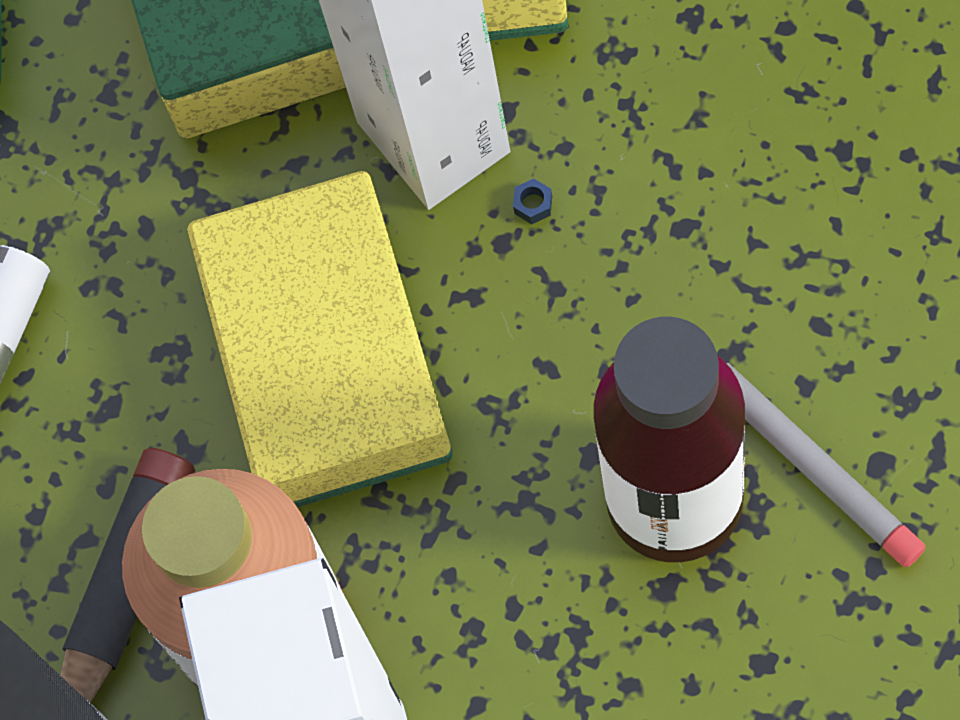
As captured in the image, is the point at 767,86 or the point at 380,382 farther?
the point at 767,86

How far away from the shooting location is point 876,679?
81.5cm

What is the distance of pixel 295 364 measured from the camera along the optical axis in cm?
83.7

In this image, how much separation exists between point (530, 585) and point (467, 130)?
0.15 metres

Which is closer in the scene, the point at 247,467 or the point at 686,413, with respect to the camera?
the point at 686,413

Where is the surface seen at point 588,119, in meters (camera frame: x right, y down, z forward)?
(0.038, -0.085, 0.894)

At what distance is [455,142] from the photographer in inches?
33.75

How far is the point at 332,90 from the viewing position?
905 mm

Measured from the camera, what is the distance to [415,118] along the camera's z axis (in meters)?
0.82

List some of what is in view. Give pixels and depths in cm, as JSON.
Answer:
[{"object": "marker", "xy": [105, 589], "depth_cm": 83.0}, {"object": "bottle", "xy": [671, 441], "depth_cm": 73.9}]

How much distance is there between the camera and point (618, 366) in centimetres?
72.6

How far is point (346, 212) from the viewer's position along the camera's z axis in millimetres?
855

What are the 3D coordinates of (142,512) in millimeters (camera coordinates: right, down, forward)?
(-103, 46, 769)

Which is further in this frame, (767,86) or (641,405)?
(767,86)

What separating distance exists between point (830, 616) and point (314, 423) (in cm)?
18.0

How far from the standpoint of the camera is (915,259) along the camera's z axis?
86.4cm

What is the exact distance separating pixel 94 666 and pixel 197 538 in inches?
4.59

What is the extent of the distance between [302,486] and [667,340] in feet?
0.54
